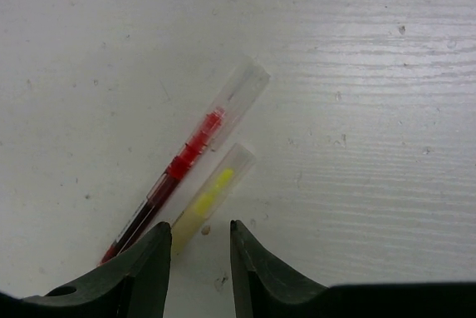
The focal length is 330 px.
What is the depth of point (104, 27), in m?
0.171
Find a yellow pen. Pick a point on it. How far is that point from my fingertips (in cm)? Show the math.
Where the fingertips would meet: at (200, 228), depth: about 14.9 cm
Yellow pen: at (238, 160), depth: about 15.9 cm
Forward = object depth - fingertip depth = 15.9 - 14.9 = 1.0 cm
Right of the fingertips: about 1.8 cm
Down from the fingertips: about -3.1 cm
Distance = sqrt(forward^2 + right^2 + down^2) = sqrt(1.0^2 + 1.8^2 + (-3.1)^2) = 3.7 cm
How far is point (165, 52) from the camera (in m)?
0.164
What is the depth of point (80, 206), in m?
0.184
